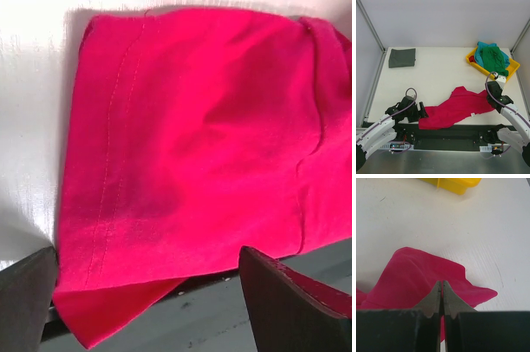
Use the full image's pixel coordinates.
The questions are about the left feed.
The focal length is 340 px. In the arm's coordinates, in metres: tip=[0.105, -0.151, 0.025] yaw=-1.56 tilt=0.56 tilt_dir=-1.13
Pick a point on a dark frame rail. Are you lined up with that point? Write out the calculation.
Dark frame rail: at (217, 347)
Spot straight below the gripper: (133, 241)
Gap right in the picture ≈ 0.078 m
Gap up in the picture ≈ -0.163 m
Picture right, in the arm's axes = (cos(yaw), sin(yaw)) = (cos(-1.56), sin(-1.56)) = (0.011, -1.000)
Picture up, in the arm's axes = (-sin(yaw), cos(yaw)) = (1.000, 0.011)
Move = gap right × picture right + gap up × picture up = 0.078 × (0.011, -1.000) + (-0.163) × (1.000, 0.011) = (-0.162, -0.080) m
Goal = tip + move = (0.105, -0.151) + (-0.162, -0.080) = (-0.057, -0.231) m
Distance to move = √((-0.162)² + (-0.080)²) = 0.181 m
Lined up (within 0.02 m)? 0.181 ≥ 0.02, so no
